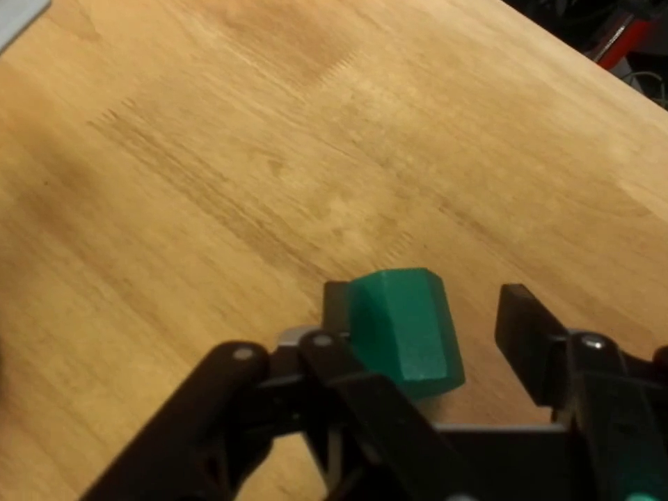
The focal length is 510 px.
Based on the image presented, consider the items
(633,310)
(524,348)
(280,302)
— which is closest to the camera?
(524,348)

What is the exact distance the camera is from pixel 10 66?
0.220 meters

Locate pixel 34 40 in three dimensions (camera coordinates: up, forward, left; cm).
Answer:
(9.4, 22.9, 13.4)

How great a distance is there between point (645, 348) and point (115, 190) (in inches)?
8.99

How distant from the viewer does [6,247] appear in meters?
0.186

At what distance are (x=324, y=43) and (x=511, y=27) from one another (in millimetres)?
112

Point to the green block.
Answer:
(416, 321)

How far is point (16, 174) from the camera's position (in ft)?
0.655

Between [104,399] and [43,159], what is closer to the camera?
[104,399]

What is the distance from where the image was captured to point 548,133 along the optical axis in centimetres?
25.9

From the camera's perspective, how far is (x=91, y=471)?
16.1 centimetres

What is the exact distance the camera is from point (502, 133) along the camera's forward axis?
0.254 metres

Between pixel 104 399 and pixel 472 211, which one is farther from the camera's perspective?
pixel 472 211

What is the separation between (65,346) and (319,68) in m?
0.167

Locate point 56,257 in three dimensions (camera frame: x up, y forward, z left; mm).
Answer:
(-2, 188, 102)

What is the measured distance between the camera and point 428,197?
0.229 meters

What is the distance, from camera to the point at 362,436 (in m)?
0.086

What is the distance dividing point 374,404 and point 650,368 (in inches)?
2.86
